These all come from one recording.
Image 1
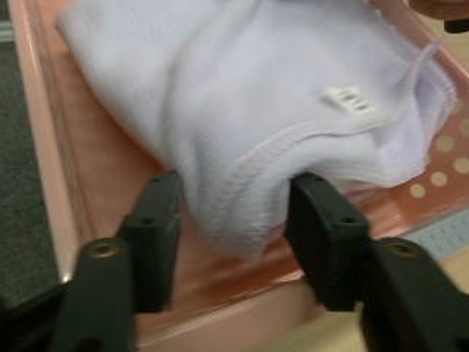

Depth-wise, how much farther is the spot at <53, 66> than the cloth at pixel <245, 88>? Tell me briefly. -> Around 5.7 cm, I think.
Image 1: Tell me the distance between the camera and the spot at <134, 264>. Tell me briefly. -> 7.1 cm from the camera.
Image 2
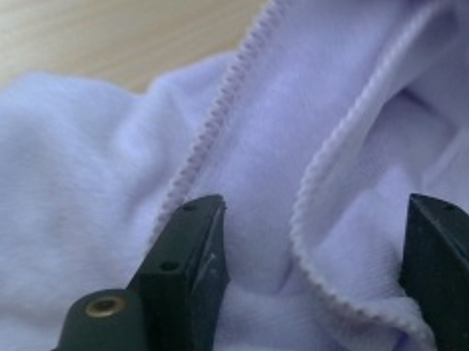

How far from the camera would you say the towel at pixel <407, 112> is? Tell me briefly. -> Roughly 18.2 cm from the viewpoint.
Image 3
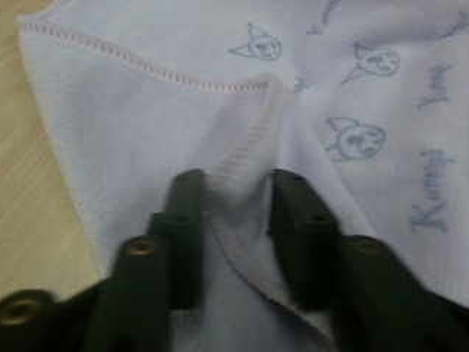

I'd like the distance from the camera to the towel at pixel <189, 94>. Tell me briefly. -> Depth: 13.5 cm.
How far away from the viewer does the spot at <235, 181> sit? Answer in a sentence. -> Its depth is about 9.9 cm.
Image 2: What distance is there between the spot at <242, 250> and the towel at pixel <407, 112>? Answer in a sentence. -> The distance is about 11.3 cm.
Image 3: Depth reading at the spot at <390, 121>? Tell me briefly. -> Depth: 13.2 cm.
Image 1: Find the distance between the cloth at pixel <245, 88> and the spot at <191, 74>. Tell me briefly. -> approx 2.5 cm
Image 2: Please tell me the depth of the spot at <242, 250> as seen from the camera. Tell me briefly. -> Roughly 10.8 cm from the viewpoint.
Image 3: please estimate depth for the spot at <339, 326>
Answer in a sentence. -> It's about 7.0 cm away.
